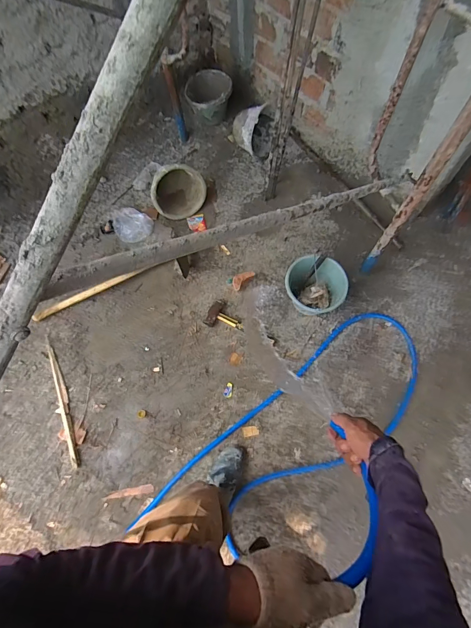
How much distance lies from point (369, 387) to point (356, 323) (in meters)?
0.274

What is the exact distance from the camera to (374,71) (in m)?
1.302

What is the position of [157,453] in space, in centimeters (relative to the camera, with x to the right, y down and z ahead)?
(-30.1, 53.4, 127.8)

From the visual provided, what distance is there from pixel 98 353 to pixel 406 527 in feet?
4.278

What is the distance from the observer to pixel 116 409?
1.351m

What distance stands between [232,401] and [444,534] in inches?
33.75

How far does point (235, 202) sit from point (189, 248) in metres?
1.414

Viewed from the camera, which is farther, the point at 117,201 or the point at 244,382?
the point at 117,201

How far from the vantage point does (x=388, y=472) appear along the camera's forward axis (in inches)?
17.87

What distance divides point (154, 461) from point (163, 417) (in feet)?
0.528

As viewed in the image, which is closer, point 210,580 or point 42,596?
point 42,596

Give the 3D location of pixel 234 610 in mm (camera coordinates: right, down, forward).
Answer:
(-1, 293, 329)

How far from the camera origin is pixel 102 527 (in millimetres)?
1207

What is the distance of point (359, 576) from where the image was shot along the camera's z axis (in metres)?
0.390

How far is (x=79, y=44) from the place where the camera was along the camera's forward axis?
1461 millimetres

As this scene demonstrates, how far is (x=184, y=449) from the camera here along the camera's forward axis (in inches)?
50.02

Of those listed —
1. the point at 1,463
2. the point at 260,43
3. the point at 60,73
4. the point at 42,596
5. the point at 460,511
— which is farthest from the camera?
the point at 260,43

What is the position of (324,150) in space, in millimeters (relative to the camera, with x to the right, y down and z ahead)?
(465, -856, 1744)

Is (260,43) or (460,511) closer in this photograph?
(460,511)

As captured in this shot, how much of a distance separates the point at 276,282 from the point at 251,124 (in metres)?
0.815

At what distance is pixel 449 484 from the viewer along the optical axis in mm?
1197

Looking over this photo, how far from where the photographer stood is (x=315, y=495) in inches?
48.05

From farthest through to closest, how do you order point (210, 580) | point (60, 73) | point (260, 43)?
point (260, 43) > point (60, 73) > point (210, 580)
